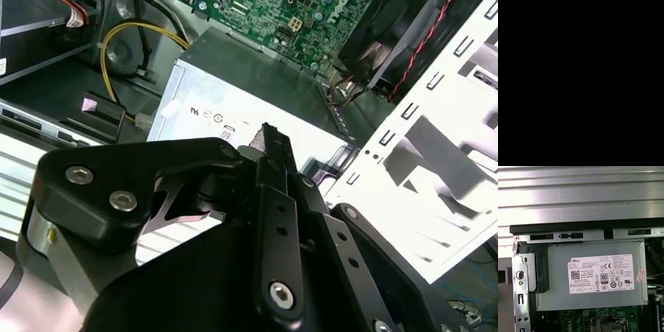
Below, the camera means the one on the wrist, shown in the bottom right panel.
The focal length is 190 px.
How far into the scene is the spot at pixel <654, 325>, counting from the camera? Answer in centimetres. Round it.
34 centimetres
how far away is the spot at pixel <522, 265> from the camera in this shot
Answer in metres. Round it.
0.21 metres
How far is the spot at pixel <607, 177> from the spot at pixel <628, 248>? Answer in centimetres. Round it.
22 centimetres
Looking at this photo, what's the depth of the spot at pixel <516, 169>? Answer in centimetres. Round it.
39 centimetres
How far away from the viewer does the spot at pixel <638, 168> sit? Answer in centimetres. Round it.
39 centimetres
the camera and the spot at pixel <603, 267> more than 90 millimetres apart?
yes
